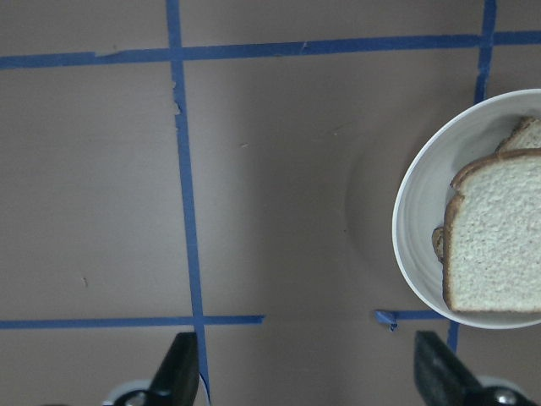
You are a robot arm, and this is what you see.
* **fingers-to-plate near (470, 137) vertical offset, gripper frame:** Up 9.3 cm
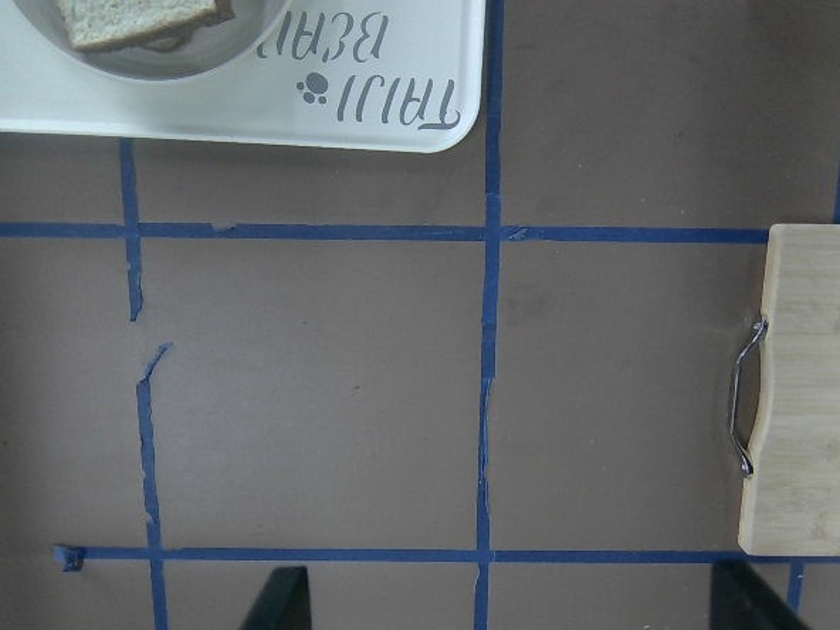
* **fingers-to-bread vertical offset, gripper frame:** Up 21.9 cm
